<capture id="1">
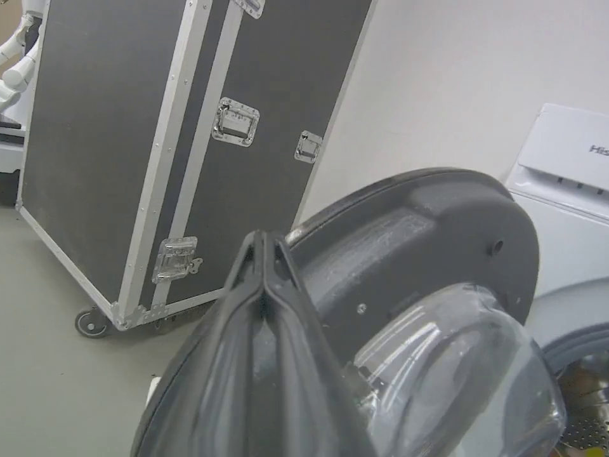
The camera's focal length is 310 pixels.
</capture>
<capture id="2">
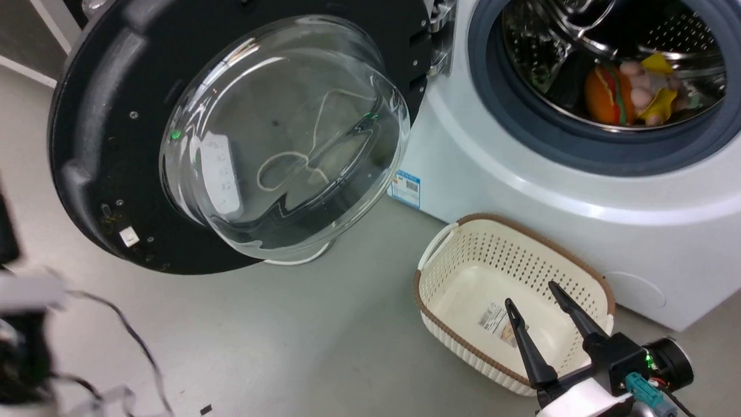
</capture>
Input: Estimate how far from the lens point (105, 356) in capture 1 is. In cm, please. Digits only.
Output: 83.6
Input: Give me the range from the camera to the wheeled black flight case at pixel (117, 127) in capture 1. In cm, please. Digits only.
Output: 72.0
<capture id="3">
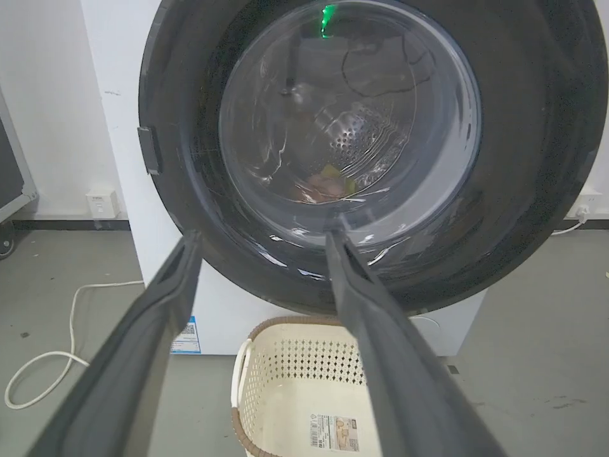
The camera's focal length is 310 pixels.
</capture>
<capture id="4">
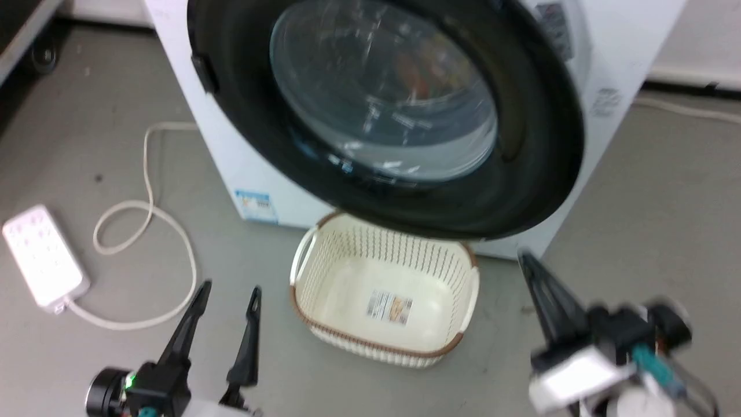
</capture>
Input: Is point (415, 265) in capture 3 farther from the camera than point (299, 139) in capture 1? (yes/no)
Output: No
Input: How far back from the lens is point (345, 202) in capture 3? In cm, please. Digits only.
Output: 50.0
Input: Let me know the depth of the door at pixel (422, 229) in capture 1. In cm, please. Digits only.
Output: 19.8
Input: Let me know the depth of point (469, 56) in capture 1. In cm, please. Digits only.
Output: 100.1
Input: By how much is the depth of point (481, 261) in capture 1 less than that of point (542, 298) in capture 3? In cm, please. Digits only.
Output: 62.7
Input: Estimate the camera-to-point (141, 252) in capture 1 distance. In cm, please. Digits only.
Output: 72.6
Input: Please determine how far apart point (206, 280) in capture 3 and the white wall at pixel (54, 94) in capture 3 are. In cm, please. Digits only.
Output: 82.7
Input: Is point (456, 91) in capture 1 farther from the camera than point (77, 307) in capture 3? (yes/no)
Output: Yes
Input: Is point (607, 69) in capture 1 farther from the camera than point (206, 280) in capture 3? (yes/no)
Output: Yes
